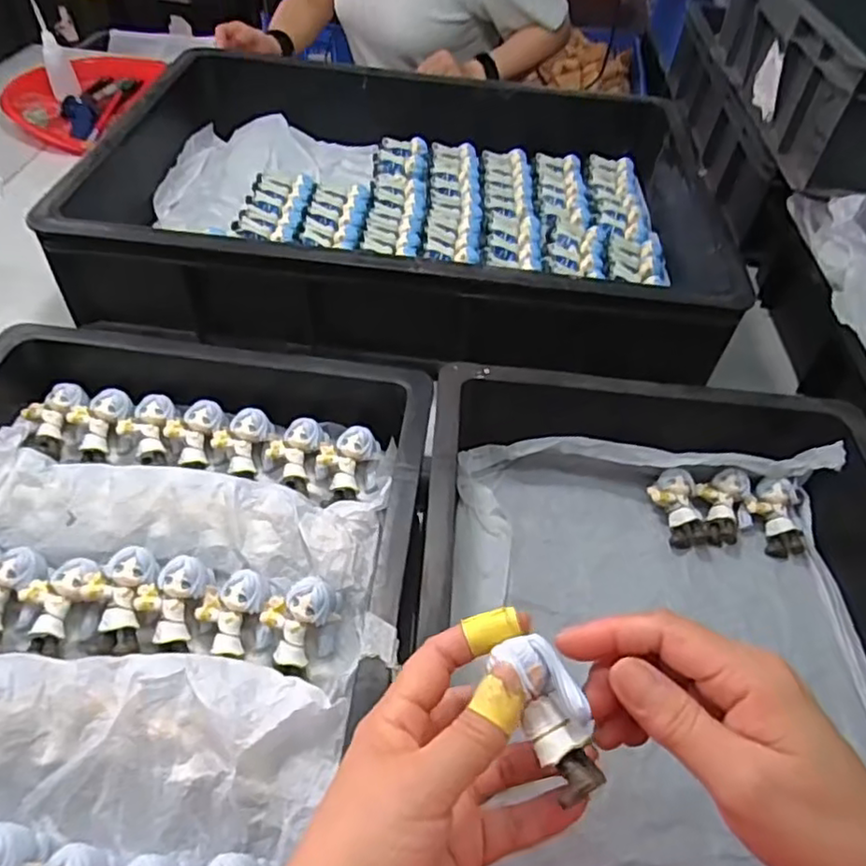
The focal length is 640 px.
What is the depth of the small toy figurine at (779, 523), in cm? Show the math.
Edge pixels: (777, 478), (777, 558)
True size ≈ 6.1 cm
Size in pixels = 558 − 478 = 80 px
Distance = focal length × true size ÷ size in pixels = 640 × 6.1 ÷ 80 = 48.8 cm
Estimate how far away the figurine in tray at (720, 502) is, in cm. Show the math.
Edge pixels: (729, 467), (728, 544)
True size ≈ 5.9 cm
Size in pixels = √((729 − 728)² + (544 − 467)²) = 77 px
Distance = focal length × true size ÷ size in pixels = 640 × 5.9 ÷ 77 = 49.0 cm
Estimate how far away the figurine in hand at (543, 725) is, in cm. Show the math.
Edge pixels: (509, 638), (594, 792)
True size ≈ 6.9 cm
Size in pixels = √((594 − 509)² + (792 − 638)²) = 176 px
Distance = focal length × true size ÷ size in pixels = 640 × 6.9 ÷ 176 = 25.1 cm
